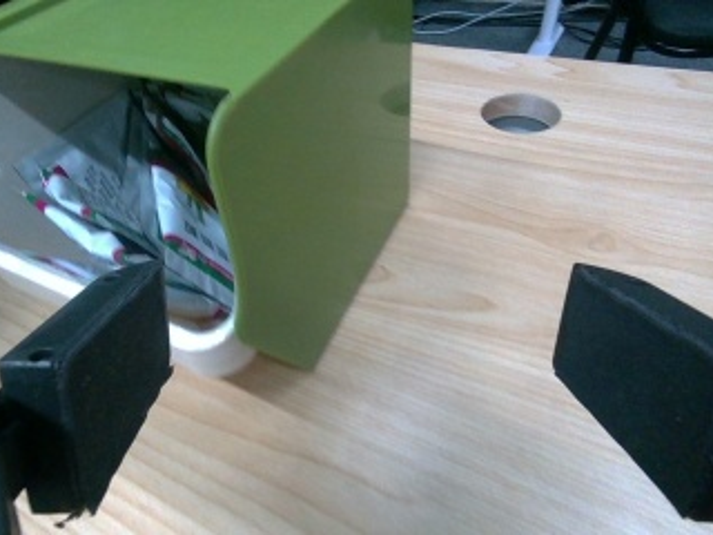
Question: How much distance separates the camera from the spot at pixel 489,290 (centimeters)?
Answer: Roughly 23.2 cm from the viewpoint.

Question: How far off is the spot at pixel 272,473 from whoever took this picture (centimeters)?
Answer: It's roughly 17.9 cm from the lens.

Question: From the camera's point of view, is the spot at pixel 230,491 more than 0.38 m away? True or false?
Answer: false

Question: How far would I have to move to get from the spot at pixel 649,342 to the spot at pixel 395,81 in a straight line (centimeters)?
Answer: 15.9 cm or so.

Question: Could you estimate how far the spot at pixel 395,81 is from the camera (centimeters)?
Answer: Its depth is about 20.5 cm.

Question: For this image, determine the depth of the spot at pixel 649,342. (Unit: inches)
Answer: Roughly 3.0 in.

